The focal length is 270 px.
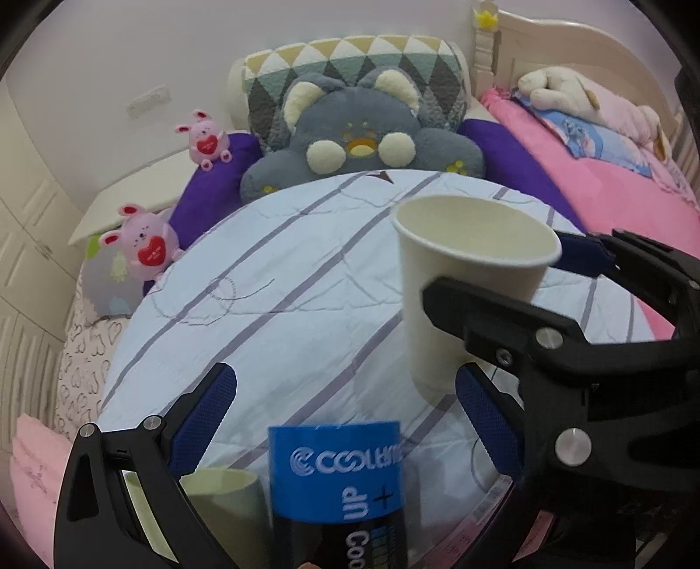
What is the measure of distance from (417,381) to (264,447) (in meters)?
0.103

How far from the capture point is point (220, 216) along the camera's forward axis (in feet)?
1.718

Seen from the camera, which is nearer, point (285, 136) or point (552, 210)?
point (552, 210)

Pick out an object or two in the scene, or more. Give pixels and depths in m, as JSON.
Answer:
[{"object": "blue-labelled cylindrical can", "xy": [337, 482], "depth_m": 0.082}]

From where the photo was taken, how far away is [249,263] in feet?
0.705

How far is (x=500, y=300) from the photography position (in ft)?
0.203

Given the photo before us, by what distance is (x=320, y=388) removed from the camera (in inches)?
6.22

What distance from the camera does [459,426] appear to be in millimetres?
135

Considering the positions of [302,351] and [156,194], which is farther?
[156,194]

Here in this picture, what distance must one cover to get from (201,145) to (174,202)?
30.3 centimetres

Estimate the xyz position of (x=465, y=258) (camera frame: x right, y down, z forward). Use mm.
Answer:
(36, -9, 74)

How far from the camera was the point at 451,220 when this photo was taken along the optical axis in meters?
0.118

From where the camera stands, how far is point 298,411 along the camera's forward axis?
15.1 cm

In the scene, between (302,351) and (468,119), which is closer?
(302,351)

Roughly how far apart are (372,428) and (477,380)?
0.148 ft

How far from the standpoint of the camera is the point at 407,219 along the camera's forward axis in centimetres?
10.8

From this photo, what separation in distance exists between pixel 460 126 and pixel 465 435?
0.788m

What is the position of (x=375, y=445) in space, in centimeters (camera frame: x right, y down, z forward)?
(1.2, 6.2, 9.3)
